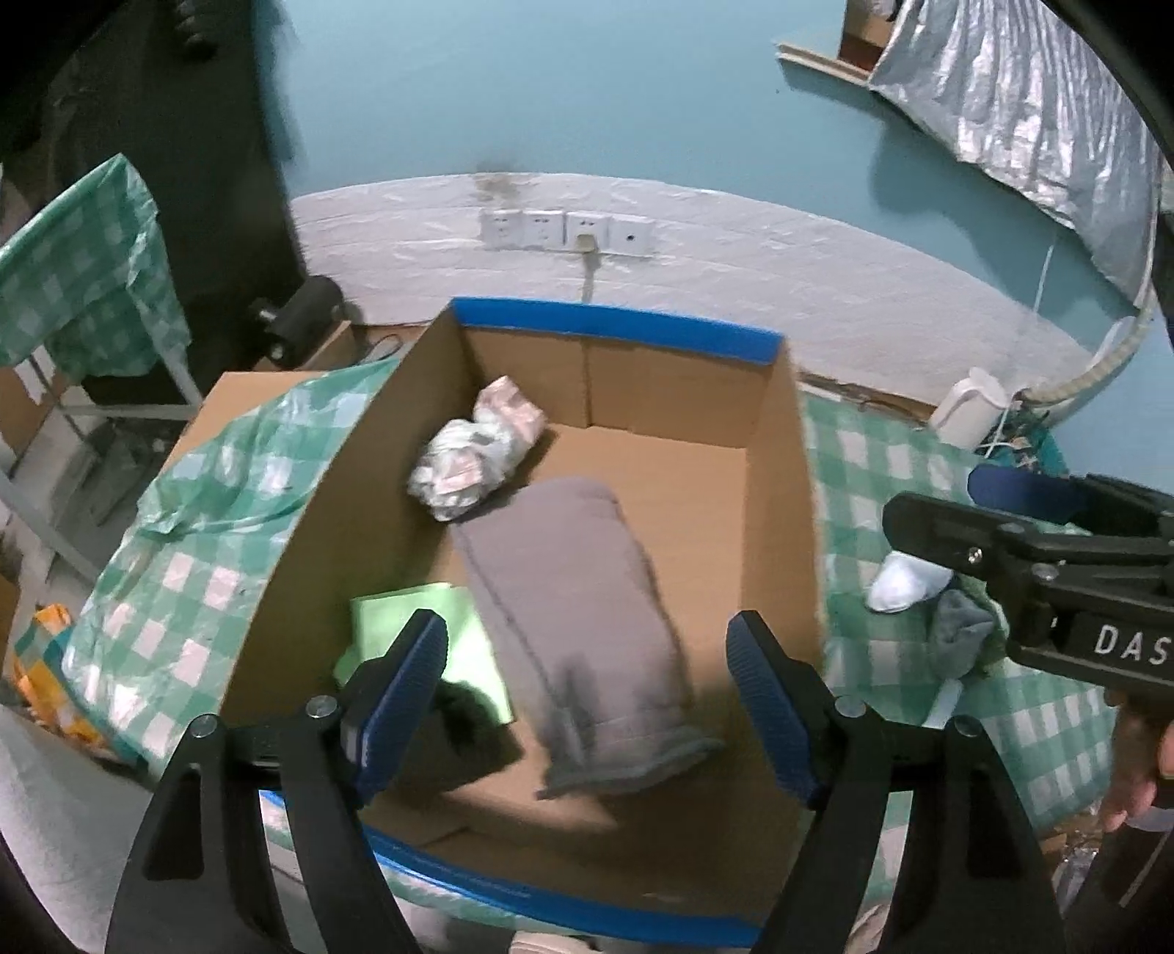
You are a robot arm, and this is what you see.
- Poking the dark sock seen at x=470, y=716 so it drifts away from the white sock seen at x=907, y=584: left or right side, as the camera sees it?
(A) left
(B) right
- B
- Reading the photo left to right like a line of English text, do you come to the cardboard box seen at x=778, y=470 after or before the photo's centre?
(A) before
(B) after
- B
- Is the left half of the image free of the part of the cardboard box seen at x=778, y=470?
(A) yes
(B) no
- A
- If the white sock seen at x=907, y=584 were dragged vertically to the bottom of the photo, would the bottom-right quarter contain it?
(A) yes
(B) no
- A
